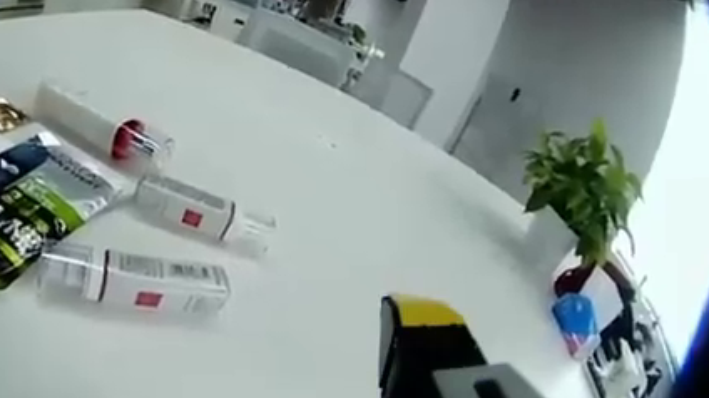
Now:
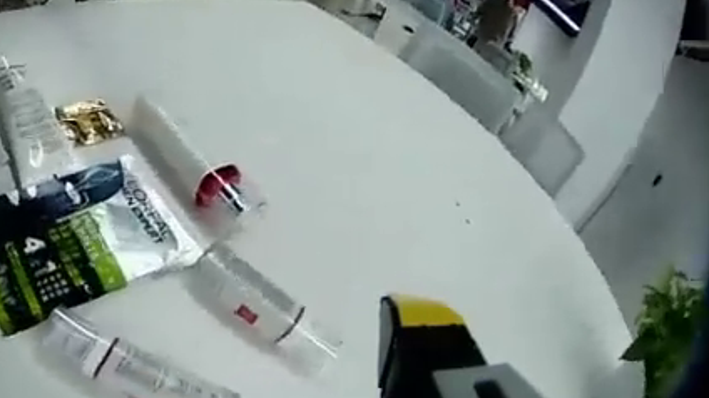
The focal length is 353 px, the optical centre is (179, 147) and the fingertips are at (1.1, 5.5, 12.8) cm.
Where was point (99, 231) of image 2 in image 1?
[46, 187]
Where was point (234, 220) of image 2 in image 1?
[149, 160]
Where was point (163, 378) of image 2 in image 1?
[161, 271]
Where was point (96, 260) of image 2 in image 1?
[53, 208]
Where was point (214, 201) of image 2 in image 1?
[129, 150]
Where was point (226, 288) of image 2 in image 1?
[168, 204]
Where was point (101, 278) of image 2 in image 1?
[63, 221]
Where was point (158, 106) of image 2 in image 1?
[57, 88]
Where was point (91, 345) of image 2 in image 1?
[87, 269]
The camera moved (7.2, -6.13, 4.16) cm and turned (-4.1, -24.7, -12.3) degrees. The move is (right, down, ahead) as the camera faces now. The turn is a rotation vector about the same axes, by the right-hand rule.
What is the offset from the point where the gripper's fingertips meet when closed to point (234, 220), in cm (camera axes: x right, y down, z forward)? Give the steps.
Match in image 1: (149, 160)
Lens distortion: small
Without the rotation = (149, 160) rotated by (4.1, 24.7, 12.3) degrees = (306, 145)
Parallax in y = 145 − 220 = -75 px
Pixels from centre = 145 − 147 = -2 px
Depth = (focal length × move down − pixels from centre × move ahead) / parallax = (353 × (-6.13) − (-2) × 4.16) / (-75) = (-2163.89 − (-8.32)) / (-75) = -2155.57 / (-75) = 28.7 cm
Right of the camera ≈ 4.6 cm
Down from the camera ≈ 6.1 cm
Offset = (right, down, depth) − fingertips = (4.6, 6.1, 28.7) − (1.1, 5.5, 12.8) = (3.5, 0.6, 15.9) cm
Between the fingers? no
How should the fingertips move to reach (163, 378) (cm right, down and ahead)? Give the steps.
Match in image 1: (161, 271)
Lens distortion: noticeable, but triangulation still works here
Without the rotation = (161, 271) rotated by (4.1, 24.7, 12.3) degrees = (292, 259)
Parallax in x = 292 − 163 = 129 px
Pixels from centre = 292 − 179 = 113 px
Depth = (focal length × move right − pixels from centre × move ahead) / parallax = (353 × 7.2 − 113 × 4.16) / 129 = (2541.6 − 470.08) / 129 = 2071.52 / 129 = 16.1 cm
Right of the camera ≈ -0.9 cm
Down from the camera ≈ 12.6 cm
Offset = (right, down, depth) − fingertips = (-0.9, 12.6, 16.1) − (1.1, 5.5, 12.8) = (-2.0, 7.1, 3.3) cm
Between the fingers? no
